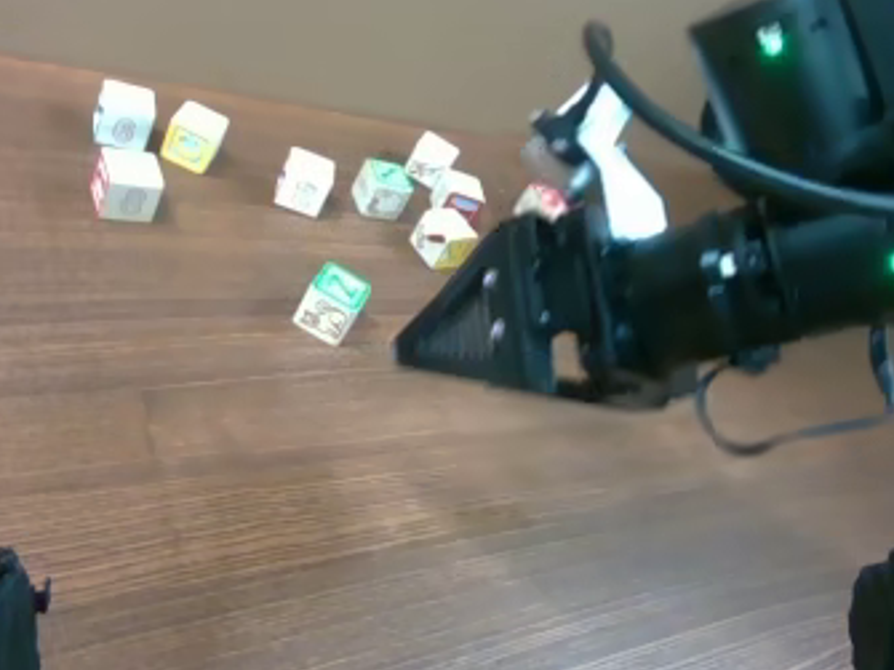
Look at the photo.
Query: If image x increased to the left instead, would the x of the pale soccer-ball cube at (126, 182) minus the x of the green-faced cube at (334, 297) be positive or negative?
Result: positive
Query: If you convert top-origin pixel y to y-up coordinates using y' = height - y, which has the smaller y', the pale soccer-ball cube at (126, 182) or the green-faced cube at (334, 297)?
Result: the green-faced cube
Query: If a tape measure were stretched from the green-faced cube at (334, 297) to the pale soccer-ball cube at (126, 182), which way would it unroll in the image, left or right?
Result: left
